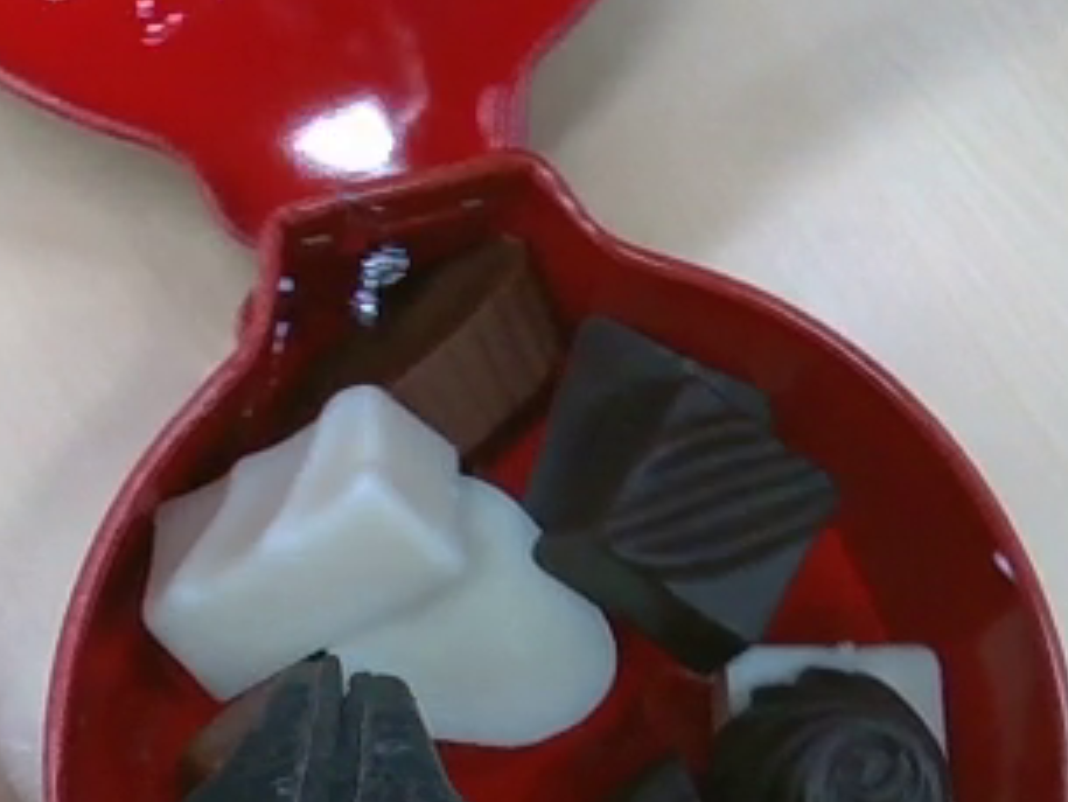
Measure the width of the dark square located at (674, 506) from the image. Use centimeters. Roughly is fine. The real-world width of the dark square located at (674, 506) is close to 3cm.
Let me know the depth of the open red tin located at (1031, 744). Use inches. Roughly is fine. The distance between the lens and the open red tin located at (1031, 744) is 6in.
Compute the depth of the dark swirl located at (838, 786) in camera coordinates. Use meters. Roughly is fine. Seen from the camera, the dark swirl located at (838, 786) lies at a depth of 0.14m.
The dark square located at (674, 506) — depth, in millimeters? The camera is separated from the dark square located at (674, 506) by 148mm.
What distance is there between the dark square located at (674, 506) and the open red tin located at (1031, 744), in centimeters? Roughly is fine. Measured in 3D, the distance from the dark square located at (674, 506) to the open red tin located at (1031, 744) is 5cm.
